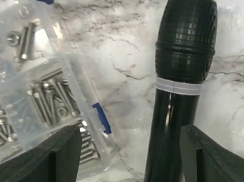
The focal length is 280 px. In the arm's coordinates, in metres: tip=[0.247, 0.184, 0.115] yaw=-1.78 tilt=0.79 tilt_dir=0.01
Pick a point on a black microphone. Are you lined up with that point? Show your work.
Black microphone: pixel (179, 87)
Where the gripper would land, going straight down: (153, 111)
Error right in the picture ~ 0.020 m
Error up in the picture ~ 0.020 m
Picture right, in the arm's axes = (cos(yaw), sin(yaw)) = (cos(-1.78), sin(-1.78)) = (-0.208, -0.978)
Picture up, in the arm's axes = (-sin(yaw), cos(yaw)) = (0.978, -0.208)
Move = error right * picture right + error up * picture up = 0.020 * (-0.208, -0.978) + 0.020 * (0.978, -0.208) = (0.015, -0.024) m
New position = tip + move = (0.247, 0.184) + (0.015, -0.024) = (0.262, 0.160) m
Length of the move = sqrt(0.015**2 + (-0.024)**2) = 0.028 m
Lined up (within 0.02 m)? 0.028 >= 0.02, so no
